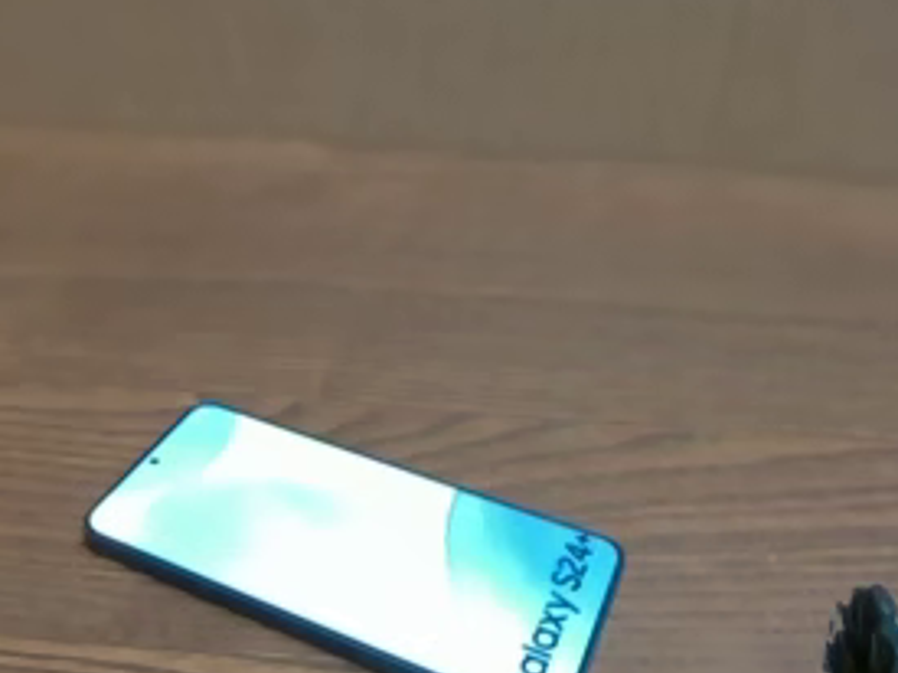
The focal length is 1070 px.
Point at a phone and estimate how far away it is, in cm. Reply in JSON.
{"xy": [445, 586], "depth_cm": 31.3}
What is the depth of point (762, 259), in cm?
51.1
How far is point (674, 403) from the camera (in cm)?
41.0
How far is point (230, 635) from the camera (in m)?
0.307
